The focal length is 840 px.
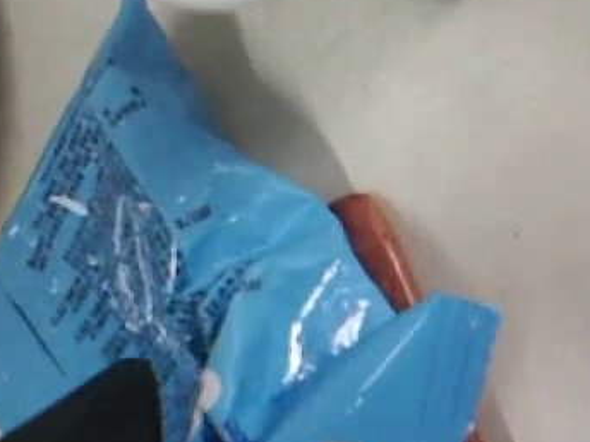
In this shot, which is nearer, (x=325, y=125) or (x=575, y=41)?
(x=575, y=41)

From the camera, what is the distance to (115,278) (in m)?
0.152

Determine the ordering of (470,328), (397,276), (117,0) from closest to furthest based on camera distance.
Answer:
(470,328) → (397,276) → (117,0)

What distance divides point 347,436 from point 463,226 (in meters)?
0.051

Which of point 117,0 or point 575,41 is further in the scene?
point 117,0

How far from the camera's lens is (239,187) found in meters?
0.150

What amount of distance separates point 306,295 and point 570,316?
5.2 cm

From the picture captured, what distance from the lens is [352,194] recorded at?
167 mm

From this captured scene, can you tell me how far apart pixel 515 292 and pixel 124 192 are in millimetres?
74

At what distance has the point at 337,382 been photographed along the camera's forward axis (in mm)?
132

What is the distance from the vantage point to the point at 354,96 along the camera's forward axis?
0.169 metres

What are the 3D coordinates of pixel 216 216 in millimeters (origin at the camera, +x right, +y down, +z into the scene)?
(-13, -1, 147)

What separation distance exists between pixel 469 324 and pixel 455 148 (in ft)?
0.130

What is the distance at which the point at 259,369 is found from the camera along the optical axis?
13.7 centimetres

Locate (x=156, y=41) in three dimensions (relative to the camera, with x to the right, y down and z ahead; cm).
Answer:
(-2.5, -3.3, 16.1)

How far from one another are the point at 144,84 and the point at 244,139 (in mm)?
30

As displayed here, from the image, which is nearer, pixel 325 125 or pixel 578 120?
pixel 578 120

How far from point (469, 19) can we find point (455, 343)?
62mm

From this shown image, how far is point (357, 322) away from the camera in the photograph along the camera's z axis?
0.140 meters

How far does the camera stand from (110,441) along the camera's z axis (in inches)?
4.05

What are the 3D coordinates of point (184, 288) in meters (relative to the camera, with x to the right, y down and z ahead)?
(-0.019, 0.011, 0.146)

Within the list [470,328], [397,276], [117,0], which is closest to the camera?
[470,328]

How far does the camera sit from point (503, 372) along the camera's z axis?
0.531 ft
